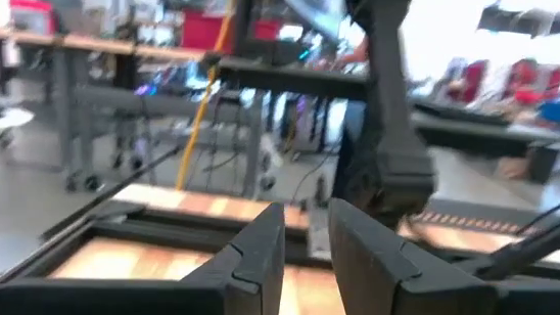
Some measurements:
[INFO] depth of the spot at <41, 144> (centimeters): 302
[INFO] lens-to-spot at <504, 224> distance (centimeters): 249
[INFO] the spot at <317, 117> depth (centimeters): 385
